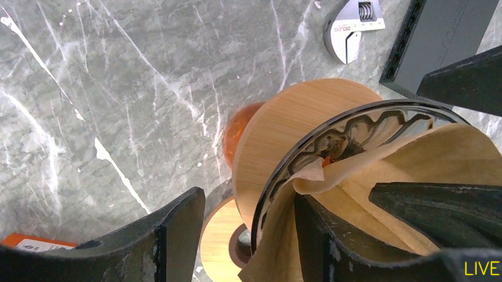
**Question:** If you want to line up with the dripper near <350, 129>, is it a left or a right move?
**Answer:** Right.

